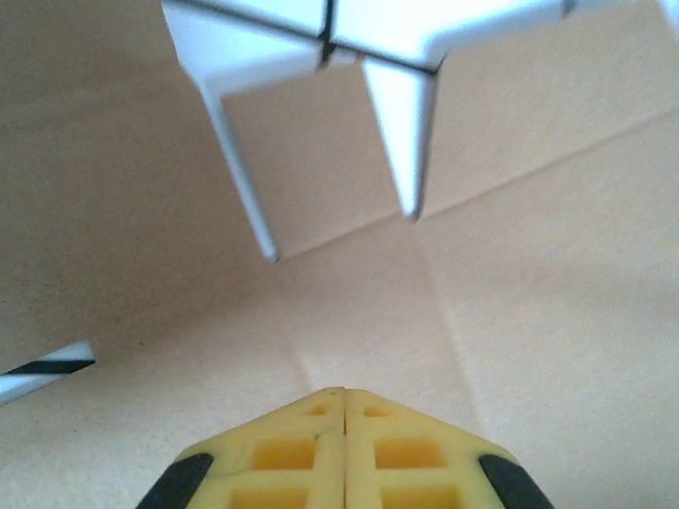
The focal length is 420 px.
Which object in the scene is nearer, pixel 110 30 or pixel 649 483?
pixel 110 30

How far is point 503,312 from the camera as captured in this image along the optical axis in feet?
0.511

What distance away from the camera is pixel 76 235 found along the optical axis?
104 millimetres

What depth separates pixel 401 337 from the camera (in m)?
0.140

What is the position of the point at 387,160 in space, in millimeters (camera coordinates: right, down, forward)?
(16, -31, 136)

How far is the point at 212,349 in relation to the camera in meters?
0.117

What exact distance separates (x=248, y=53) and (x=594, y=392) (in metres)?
0.186

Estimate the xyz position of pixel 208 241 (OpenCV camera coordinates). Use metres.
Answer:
(-0.036, -0.004, 0.116)

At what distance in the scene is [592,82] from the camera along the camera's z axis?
0.556ft

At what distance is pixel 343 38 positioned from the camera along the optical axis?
12.9cm

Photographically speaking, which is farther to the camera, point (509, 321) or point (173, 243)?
point (509, 321)

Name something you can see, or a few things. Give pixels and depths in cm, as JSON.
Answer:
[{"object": "tiles", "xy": [297, 27], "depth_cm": 12.4}]

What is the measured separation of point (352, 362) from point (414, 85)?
0.305ft

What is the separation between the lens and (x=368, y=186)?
13.4cm

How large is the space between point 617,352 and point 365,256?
0.129m

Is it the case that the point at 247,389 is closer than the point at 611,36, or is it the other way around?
the point at 247,389

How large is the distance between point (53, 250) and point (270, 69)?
75 millimetres

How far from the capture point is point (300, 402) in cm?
8.3
